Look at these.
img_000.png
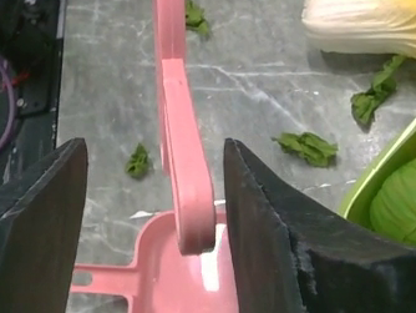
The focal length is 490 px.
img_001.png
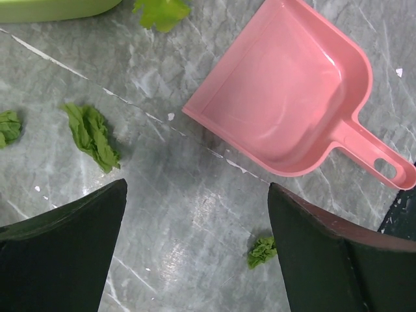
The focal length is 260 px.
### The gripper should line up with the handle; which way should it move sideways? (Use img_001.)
right

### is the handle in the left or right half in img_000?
left

